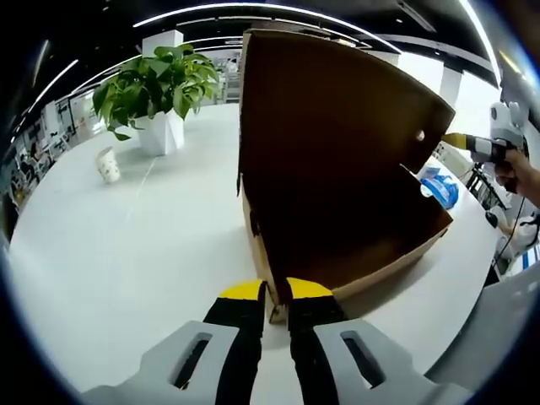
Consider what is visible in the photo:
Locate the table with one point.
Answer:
(126,253)

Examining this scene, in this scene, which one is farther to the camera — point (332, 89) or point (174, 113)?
point (174, 113)

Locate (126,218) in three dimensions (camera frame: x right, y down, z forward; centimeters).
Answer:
(-28.6, 3.3, 25.0)

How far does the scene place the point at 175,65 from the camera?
0.27m

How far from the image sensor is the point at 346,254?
0.720ft

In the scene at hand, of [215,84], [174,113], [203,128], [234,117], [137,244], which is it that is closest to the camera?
[137,244]

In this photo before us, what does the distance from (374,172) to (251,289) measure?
260mm

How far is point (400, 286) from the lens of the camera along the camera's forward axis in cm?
19.1

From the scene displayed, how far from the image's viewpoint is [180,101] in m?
0.29

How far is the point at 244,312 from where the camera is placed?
0.07 m

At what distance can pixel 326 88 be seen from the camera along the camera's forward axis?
0.14 metres

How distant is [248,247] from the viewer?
23.7 centimetres

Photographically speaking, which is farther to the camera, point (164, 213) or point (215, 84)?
point (215, 84)

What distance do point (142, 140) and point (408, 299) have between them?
0.68m

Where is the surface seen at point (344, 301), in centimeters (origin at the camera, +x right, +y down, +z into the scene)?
(8.5, 12.5, 18.3)

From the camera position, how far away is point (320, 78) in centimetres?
13.4

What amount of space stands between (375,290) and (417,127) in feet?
0.88

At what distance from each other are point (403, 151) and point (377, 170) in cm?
6.7
